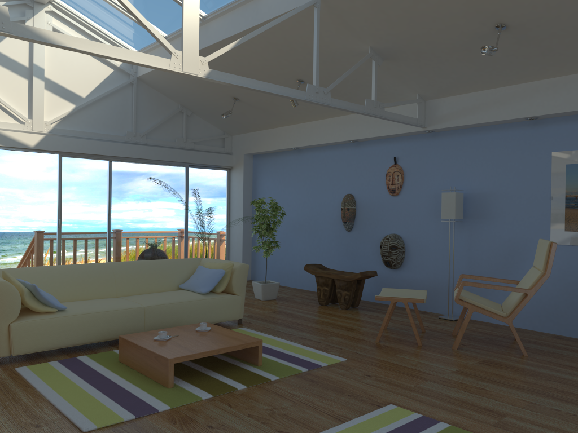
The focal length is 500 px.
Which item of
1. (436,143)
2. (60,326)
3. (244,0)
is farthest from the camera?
(436,143)

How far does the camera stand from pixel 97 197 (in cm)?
735

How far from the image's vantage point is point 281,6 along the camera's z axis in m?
5.18

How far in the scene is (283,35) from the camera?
18.1ft

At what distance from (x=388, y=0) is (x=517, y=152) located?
2161 mm

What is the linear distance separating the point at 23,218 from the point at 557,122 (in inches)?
476

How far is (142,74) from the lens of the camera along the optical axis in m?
7.56

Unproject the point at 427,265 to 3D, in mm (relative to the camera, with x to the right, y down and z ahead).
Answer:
(1702, 602, 6171)

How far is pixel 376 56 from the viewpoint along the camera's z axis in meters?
5.33

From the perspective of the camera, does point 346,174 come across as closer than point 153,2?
No

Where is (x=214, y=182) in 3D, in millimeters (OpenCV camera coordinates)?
(-1300, -598, 8767)

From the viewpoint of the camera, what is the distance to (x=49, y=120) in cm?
692

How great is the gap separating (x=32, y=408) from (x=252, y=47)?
176 inches

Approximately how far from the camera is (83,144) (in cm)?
713

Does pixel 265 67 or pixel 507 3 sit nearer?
pixel 507 3

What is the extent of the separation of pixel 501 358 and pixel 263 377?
6.72 feet

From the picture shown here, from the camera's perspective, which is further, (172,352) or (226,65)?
(226,65)

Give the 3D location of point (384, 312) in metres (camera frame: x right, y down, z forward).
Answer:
(1.16, 1.16, 6.06)

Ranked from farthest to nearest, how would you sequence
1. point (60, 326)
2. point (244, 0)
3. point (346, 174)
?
point (346, 174)
point (244, 0)
point (60, 326)

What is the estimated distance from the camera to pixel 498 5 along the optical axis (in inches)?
166

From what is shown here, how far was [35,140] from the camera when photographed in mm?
6708

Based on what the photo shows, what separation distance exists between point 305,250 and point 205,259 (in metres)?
2.36

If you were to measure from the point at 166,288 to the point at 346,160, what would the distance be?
3.22 m
